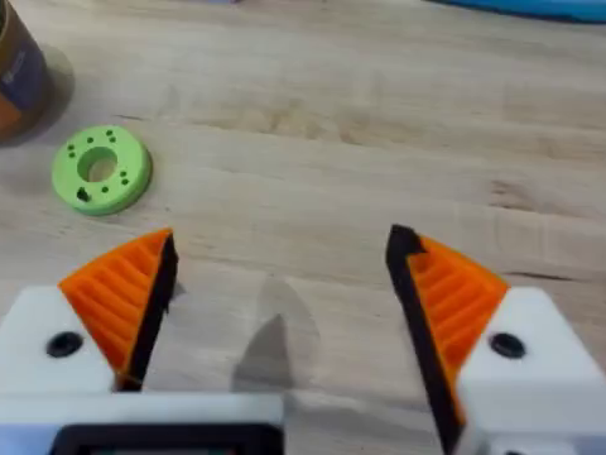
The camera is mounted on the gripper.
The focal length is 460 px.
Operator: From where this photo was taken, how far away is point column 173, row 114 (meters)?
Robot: 0.456 meters.
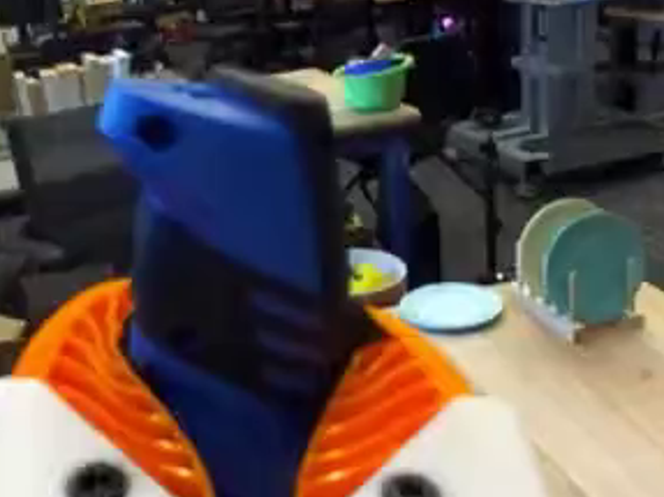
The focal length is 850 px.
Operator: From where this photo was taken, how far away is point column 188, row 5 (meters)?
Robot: 5.551 meters.
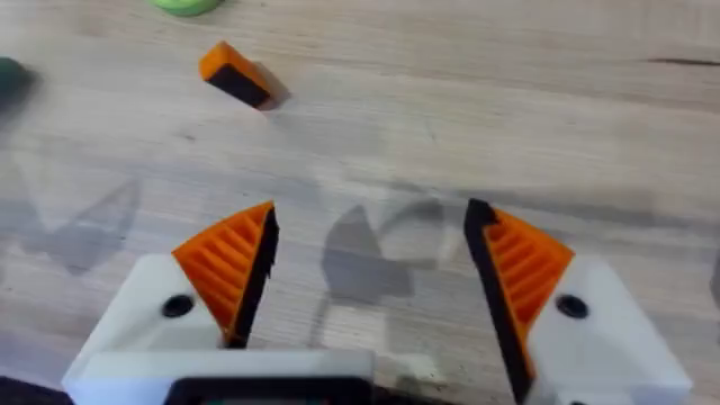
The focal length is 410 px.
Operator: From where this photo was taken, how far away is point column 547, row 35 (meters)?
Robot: 0.309 meters.
